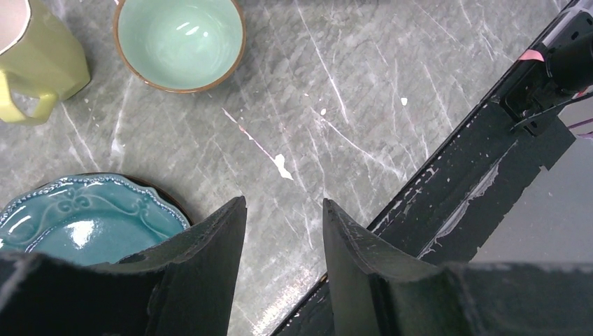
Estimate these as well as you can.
[request] Which side of centre, left or right, is the only one the pale yellow mug is present in?
Options: right | left
[reply] left
[request] Suppose the image is mirrored so that its left and right trade places. Is the pale yellow mug then on the left or right side?
Options: right | left
[reply] right
